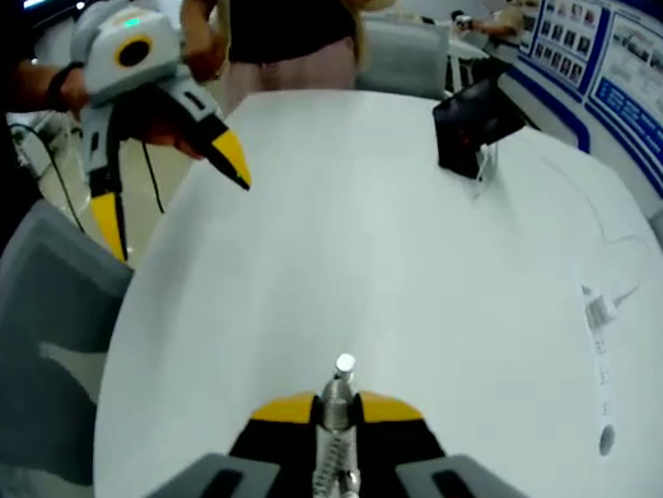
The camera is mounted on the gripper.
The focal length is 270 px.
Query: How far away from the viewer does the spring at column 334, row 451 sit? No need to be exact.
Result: 16 cm
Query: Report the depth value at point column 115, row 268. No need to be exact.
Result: 25 cm
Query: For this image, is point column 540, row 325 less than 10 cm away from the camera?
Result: No
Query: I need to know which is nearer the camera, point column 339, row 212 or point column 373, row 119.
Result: Point column 339, row 212
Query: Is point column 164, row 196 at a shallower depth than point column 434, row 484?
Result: No
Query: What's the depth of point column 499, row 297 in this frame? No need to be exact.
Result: 24 cm
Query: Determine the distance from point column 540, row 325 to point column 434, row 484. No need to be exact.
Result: 27 cm
